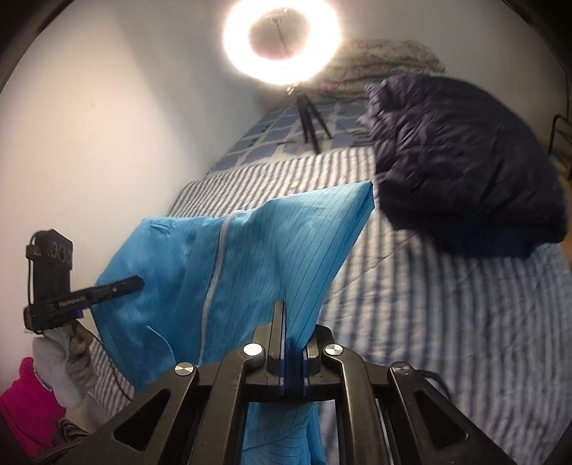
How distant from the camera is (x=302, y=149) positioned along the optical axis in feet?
1.98

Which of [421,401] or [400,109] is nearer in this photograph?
[421,401]

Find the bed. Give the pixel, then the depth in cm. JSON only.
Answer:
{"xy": [429, 304], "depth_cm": 22.4}

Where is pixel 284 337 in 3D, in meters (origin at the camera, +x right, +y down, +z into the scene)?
(-0.001, 0.039, 0.087)

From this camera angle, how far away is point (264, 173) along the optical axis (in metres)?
0.56

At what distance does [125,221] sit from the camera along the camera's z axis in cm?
49.8

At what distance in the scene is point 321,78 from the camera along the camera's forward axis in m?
0.81

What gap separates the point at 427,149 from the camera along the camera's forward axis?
20.2 cm

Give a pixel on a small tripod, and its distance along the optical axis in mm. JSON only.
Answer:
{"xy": [307, 122], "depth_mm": 537}

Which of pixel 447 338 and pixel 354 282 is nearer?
pixel 447 338

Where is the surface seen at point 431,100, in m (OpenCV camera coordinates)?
(0.240, -0.242, 0.246)

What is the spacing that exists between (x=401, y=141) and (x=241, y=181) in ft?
1.43

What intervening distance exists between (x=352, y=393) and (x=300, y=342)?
0.04 m

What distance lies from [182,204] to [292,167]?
35.3 centimetres

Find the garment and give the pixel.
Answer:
(271,243)

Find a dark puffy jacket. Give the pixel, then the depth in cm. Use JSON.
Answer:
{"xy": [464, 171], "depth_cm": 17.0}

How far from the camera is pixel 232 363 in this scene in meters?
0.07

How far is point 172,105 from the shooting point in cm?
58.4

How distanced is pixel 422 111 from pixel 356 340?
342 mm

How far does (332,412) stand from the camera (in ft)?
0.60

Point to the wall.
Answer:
(107, 125)

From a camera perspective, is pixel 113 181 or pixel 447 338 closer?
pixel 447 338

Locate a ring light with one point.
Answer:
(282,39)
